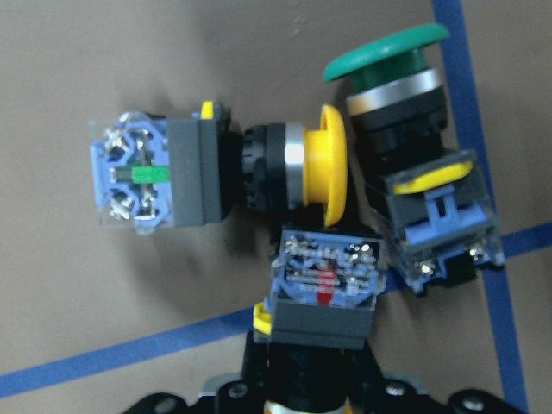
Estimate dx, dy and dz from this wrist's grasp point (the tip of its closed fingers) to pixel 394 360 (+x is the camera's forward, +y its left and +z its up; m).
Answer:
(0.008, -0.037, -0.007)

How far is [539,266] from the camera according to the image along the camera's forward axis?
0.532 ft

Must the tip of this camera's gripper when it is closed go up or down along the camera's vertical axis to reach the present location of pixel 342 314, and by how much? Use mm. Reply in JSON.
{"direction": "up", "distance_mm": 24}

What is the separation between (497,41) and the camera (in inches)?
5.72

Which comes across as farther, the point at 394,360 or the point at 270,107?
the point at 394,360

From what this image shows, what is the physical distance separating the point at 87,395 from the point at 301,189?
12.9cm

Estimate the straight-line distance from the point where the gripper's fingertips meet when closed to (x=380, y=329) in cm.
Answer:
3.1

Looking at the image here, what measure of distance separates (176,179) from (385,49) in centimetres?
7.2

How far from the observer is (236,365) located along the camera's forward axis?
165 mm

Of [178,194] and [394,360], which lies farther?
[394,360]

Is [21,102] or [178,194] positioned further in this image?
[21,102]

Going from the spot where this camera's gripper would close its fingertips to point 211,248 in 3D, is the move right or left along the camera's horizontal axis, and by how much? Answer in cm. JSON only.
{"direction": "left", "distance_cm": 3.8}

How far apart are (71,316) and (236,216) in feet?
0.257

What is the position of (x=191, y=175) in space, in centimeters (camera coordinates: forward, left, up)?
(12.0, 2.7, 0.9)

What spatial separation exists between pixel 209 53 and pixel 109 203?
63 mm

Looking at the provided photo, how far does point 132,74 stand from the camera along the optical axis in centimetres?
14.3

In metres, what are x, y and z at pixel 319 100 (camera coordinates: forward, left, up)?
(0.147, -0.015, 0.039)

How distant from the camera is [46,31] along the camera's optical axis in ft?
0.457

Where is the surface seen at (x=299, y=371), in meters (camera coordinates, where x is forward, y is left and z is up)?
(0.130, -0.007, -0.054)

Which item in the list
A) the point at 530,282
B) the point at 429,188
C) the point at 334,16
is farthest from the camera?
the point at 530,282

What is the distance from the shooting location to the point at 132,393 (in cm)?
16.6

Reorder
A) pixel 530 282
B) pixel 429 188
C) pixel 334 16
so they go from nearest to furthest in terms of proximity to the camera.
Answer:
pixel 429 188
pixel 334 16
pixel 530 282

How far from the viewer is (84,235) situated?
0.154m

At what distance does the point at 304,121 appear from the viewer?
0.487 ft

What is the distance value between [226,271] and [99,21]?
0.102 metres

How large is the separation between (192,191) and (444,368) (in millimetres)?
131

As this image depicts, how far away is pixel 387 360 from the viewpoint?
0.168 m
